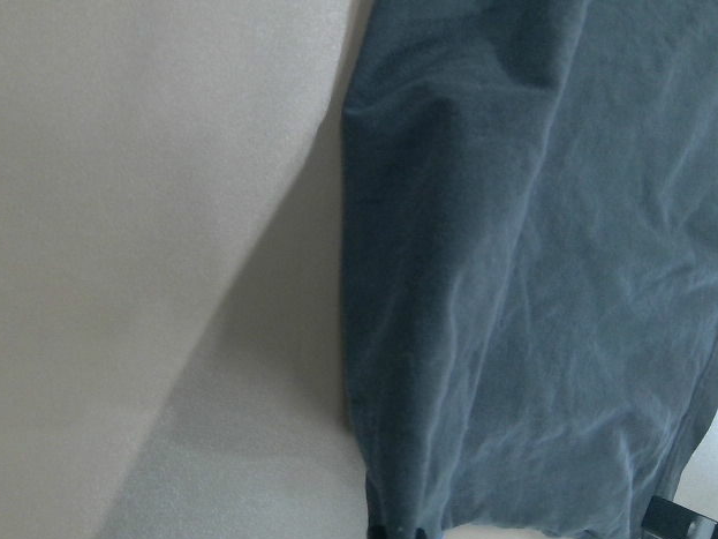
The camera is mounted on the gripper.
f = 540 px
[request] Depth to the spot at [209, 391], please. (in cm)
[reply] 17.6 cm
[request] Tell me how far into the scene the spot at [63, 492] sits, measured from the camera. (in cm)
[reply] 15.6 cm
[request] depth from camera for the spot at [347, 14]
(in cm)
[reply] 18.3 cm
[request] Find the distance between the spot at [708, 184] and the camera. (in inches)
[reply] 12.7 in
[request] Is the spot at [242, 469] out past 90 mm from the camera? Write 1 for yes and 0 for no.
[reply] 1
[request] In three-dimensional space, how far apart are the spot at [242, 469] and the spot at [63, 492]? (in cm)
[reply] 5.5 cm
